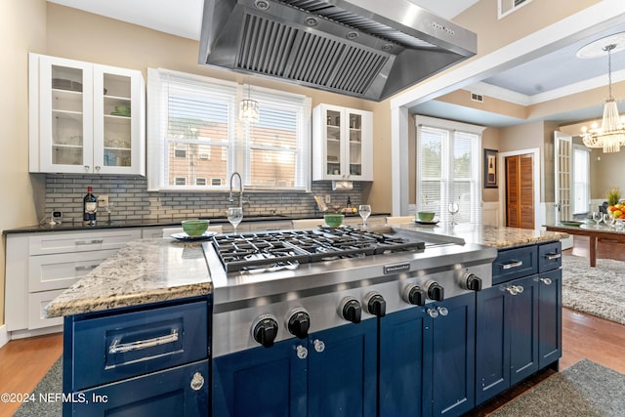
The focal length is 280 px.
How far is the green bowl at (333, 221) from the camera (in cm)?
206.2
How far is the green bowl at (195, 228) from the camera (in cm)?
164.0
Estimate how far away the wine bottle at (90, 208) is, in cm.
289.6
